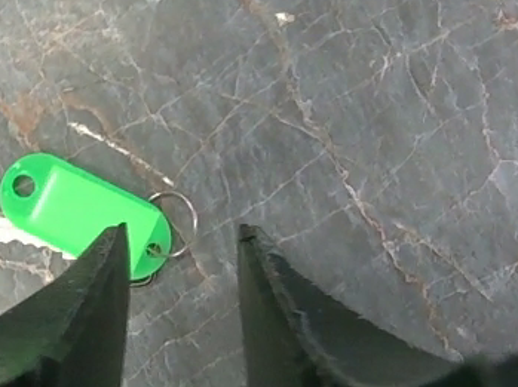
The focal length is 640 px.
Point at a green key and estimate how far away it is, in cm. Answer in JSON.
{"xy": [64, 205], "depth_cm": 17.1}
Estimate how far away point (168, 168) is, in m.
0.178
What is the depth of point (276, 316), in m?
0.096
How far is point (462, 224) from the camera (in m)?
0.182
